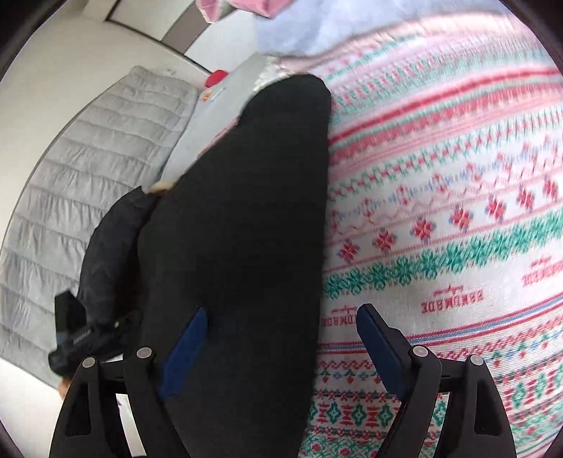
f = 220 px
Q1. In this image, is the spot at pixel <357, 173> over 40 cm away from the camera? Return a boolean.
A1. false

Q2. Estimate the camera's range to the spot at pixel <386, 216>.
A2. Somewhere near 15.1 cm.

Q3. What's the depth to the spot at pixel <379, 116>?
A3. Roughly 18.7 cm from the viewpoint.

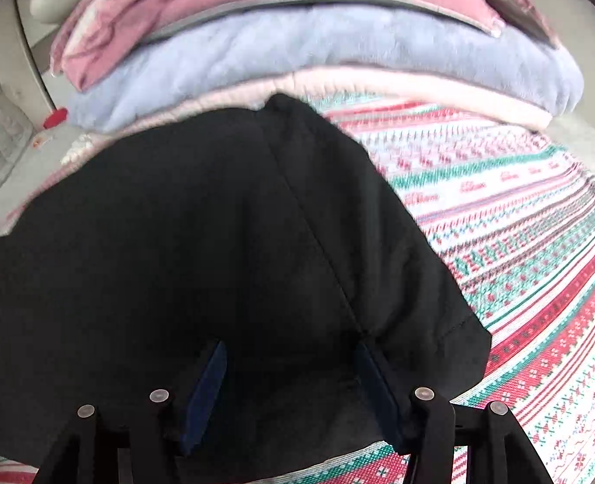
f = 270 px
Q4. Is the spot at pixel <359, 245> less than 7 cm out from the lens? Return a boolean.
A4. false

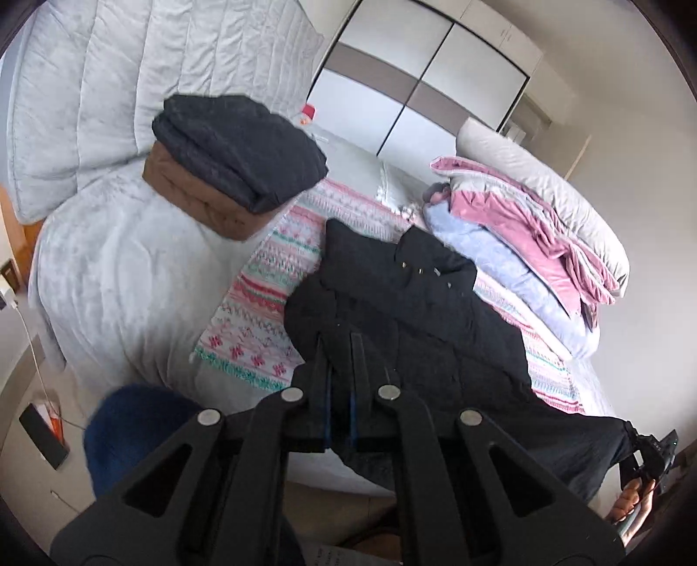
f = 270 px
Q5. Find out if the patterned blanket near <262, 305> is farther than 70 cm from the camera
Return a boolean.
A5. false

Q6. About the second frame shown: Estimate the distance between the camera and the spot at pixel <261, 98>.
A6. The camera is 36.2 cm from the spot at pixel <261, 98>.

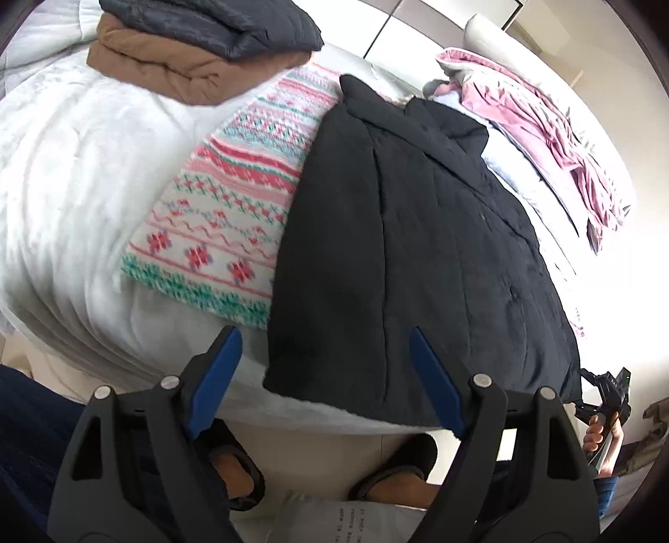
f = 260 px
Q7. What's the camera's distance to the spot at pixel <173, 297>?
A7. 14.2 cm from the camera.

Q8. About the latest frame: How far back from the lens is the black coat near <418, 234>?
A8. The depth is 23.9 cm.

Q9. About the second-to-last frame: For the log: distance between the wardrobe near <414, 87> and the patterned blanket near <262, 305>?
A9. Around 234.7 cm, point to point.

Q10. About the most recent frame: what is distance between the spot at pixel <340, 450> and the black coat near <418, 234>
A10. I'd say 50.4 cm.

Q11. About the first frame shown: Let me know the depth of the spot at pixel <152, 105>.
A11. 89.8 cm from the camera.

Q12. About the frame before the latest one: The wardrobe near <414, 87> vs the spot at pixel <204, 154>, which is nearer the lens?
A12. The spot at pixel <204, 154> is in front.

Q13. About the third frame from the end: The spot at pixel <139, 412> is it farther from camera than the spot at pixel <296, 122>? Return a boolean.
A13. false

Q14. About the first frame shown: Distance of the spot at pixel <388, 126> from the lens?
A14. Maybe 17.7 cm.

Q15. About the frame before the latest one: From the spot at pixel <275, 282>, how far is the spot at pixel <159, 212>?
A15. Looks like 25.0 cm.

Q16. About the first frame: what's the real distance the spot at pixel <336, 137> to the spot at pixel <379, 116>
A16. 5.3 cm

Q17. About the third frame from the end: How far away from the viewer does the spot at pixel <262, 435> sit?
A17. 10.1 cm or so.

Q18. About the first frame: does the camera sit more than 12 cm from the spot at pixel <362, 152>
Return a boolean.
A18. true

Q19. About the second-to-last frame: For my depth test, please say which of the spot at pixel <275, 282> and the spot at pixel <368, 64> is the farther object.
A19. The spot at pixel <368, 64> is farther.

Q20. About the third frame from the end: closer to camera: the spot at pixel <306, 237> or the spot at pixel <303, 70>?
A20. Pretty sure it's the spot at pixel <306, 237>.

